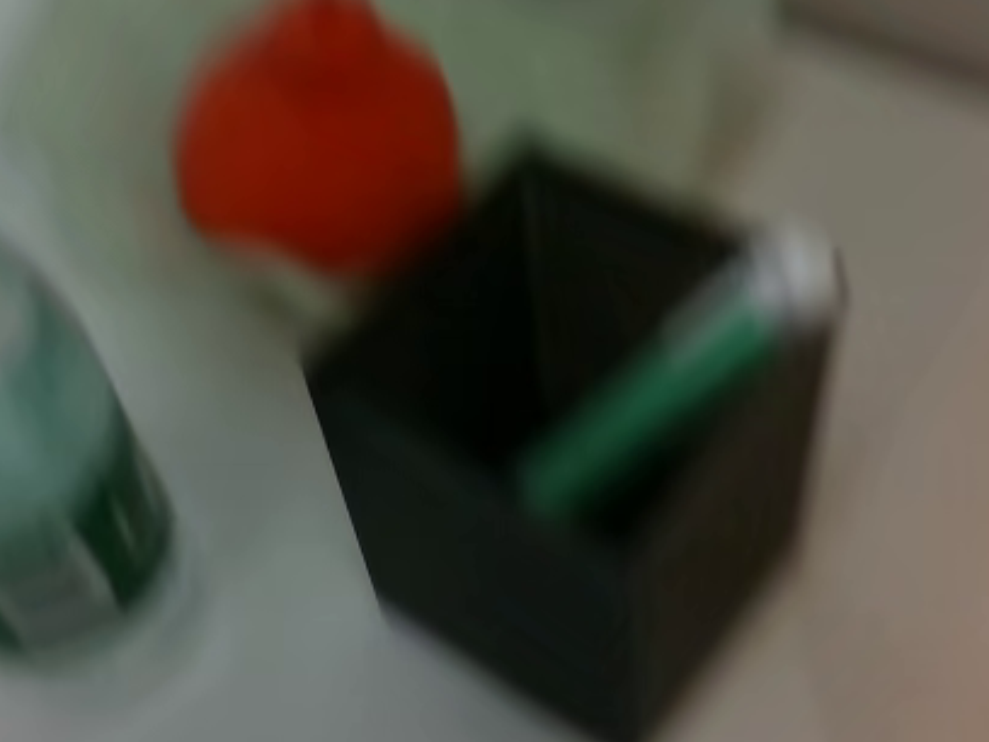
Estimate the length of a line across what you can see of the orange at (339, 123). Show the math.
Real span ≈ 7.5 cm
Opposite edges: (219, 244), (418, 45)
Apparent span = √((418 − 219)² + (244 − 45)²) = 281 px
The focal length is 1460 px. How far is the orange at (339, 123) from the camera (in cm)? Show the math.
Depth = focal length × real span / apparent span = 1460 × 7.5 / 281 = 39.0 cm
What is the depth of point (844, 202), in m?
0.396
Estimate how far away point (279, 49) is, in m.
0.379
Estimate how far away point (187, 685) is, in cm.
33.9
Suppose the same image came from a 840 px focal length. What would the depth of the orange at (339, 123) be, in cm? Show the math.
Depth = focal length × real span / apparent span = 840 × 7.5 / 281 = 22.4 cm
